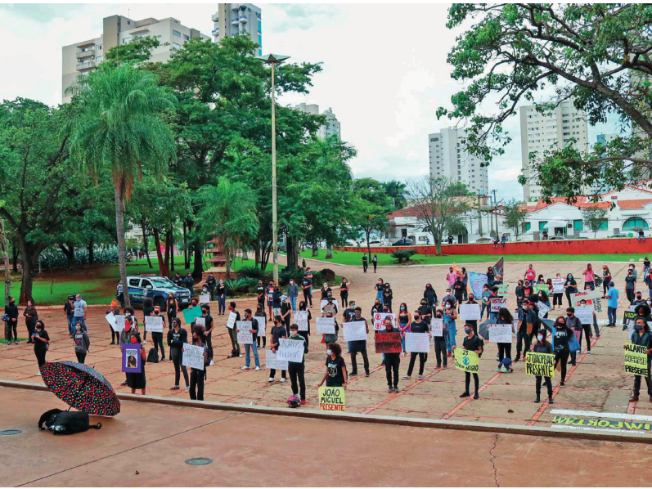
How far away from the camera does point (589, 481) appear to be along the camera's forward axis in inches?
284

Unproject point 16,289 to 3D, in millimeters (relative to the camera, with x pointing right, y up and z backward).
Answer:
(-21419, -3089, -41949)

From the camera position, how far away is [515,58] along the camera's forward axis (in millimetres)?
14985

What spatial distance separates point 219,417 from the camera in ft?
33.8

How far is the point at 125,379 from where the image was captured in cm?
1570

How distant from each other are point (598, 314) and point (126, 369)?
2004 cm

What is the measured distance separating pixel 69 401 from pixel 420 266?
157ft

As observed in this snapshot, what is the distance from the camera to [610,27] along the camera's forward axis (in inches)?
482

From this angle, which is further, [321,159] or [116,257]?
[116,257]

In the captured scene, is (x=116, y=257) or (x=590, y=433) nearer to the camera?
(x=590, y=433)

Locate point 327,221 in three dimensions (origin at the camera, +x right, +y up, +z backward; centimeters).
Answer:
(10, 150, -3925)

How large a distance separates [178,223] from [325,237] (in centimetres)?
1893

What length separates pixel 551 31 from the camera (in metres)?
14.2

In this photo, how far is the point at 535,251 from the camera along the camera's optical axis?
207 feet

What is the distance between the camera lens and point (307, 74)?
149 ft

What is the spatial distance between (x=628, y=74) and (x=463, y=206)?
55632 millimetres

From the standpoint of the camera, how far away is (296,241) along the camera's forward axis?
43205mm

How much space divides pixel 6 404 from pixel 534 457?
8661 millimetres

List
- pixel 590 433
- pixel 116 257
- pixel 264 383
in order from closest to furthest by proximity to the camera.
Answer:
pixel 590 433 → pixel 264 383 → pixel 116 257

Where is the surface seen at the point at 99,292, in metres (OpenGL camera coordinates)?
(-14.87, -3.14, -39.77)

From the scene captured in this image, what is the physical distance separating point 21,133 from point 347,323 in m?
22.1

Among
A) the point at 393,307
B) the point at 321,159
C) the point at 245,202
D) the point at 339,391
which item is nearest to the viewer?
the point at 339,391

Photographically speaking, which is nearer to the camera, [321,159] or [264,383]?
[264,383]
